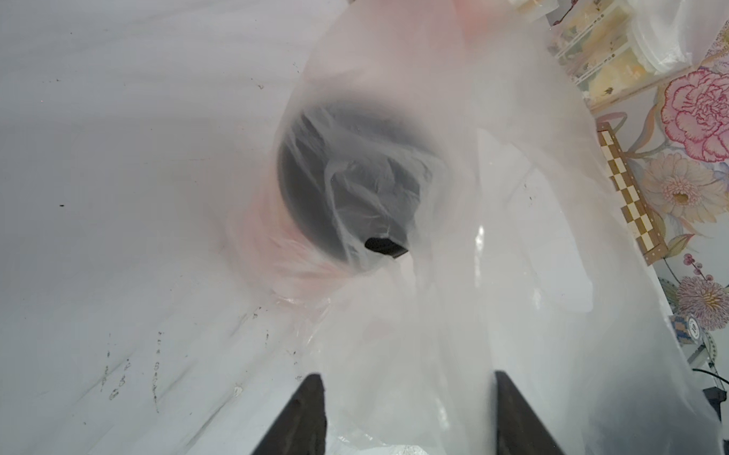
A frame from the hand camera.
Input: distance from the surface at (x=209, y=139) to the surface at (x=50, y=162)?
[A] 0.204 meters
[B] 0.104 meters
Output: [B]
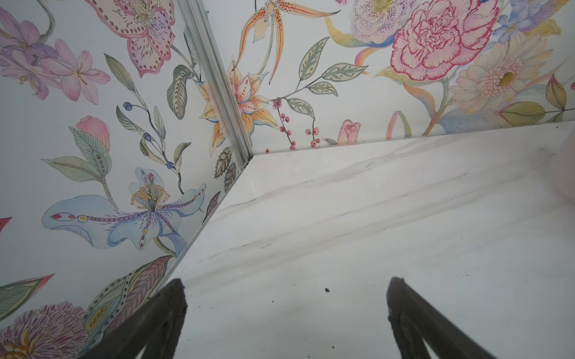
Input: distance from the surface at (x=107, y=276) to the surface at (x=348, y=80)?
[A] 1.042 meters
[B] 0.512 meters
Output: [B]
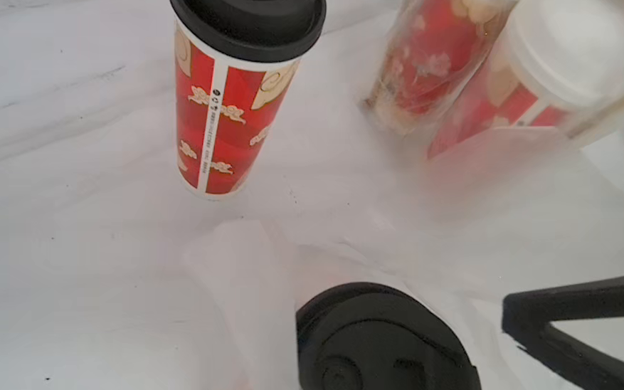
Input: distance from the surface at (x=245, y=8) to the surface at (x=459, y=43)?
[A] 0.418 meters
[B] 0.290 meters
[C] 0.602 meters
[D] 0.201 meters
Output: [D]
